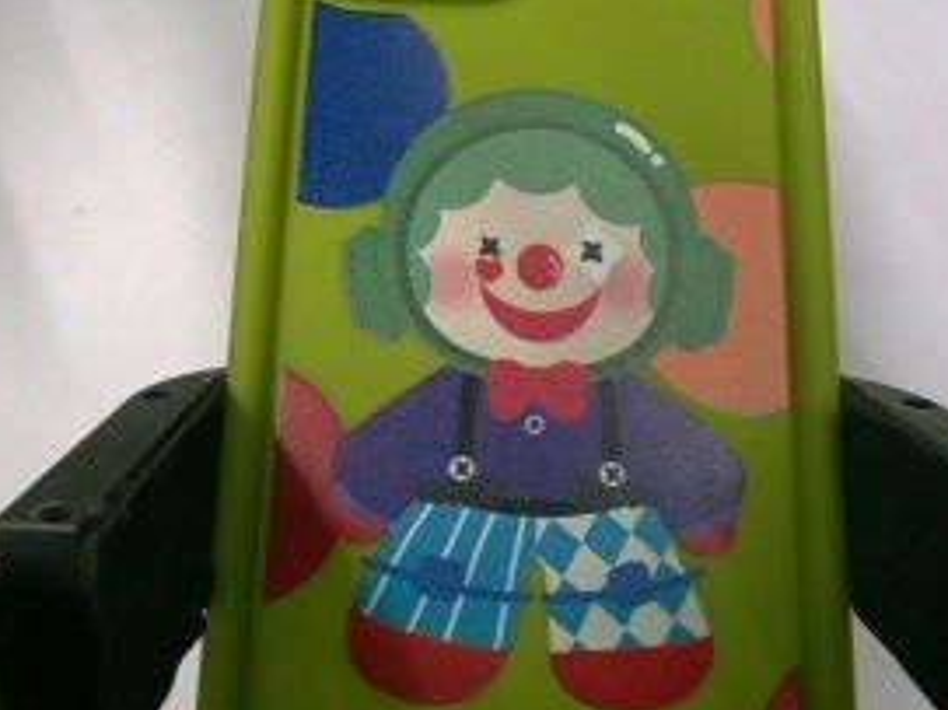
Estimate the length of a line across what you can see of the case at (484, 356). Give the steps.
Actual span ≈ 6.6 cm
Edge pixels: (232, 356), (834, 356)
Span in pixels = 834 − 232 = 602 px
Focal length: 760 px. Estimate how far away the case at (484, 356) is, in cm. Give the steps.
Distance from the camera = focal length × actual span / span in pixels = 760 × 6.6 / 602 = 8.3 cm
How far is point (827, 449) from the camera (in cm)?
8.1
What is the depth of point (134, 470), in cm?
6.8
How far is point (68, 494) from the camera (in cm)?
6.3
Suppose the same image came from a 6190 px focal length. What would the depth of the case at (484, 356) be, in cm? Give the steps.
Distance from the camera = focal length × actual span / span in pixels = 6190 × 6.6 / 602 = 67.9 cm
